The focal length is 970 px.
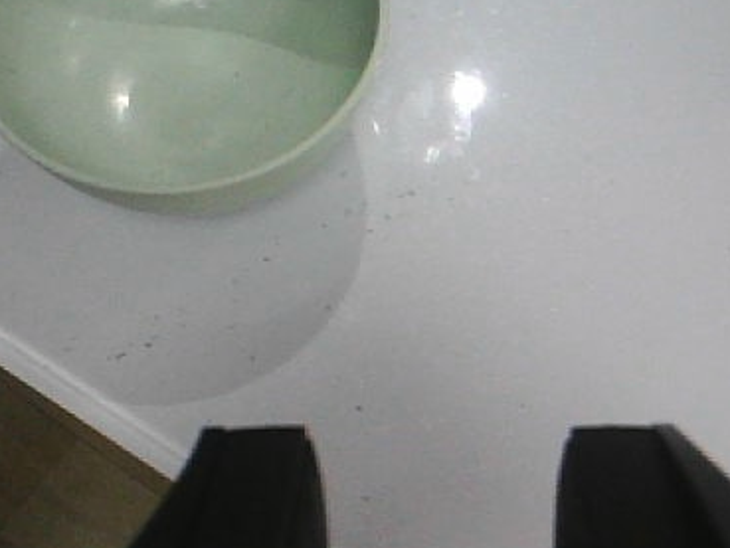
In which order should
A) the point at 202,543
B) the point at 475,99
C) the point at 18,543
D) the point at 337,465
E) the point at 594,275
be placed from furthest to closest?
1. the point at 18,543
2. the point at 475,99
3. the point at 594,275
4. the point at 337,465
5. the point at 202,543

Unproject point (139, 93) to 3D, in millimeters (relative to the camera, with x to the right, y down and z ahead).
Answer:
(-81, -65, 354)

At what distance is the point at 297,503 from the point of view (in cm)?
10.1

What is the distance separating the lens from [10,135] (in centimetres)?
28.6

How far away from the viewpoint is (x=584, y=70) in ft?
1.218

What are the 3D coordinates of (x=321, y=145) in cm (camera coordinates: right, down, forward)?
(-1.4, -4.0, 30.3)

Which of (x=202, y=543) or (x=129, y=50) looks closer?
(x=202, y=543)

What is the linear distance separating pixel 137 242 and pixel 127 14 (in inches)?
3.38

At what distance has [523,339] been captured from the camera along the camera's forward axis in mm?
329

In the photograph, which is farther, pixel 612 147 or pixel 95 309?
pixel 612 147

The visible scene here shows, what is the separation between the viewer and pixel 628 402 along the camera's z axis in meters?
0.321

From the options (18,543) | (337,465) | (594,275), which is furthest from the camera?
(18,543)

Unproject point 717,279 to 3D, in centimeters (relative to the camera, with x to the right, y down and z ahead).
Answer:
(12.4, 0.2, 33.7)

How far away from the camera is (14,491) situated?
3.447 ft

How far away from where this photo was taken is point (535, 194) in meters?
0.350

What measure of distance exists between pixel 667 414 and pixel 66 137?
0.220 m

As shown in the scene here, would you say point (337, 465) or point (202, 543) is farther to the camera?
point (337, 465)

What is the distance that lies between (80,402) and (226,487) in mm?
234

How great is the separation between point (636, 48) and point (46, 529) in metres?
0.865

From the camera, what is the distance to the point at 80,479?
105.3 centimetres

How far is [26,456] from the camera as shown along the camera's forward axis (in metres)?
1.065

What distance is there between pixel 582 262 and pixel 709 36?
0.114 metres

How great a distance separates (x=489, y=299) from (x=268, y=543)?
9.71 inches
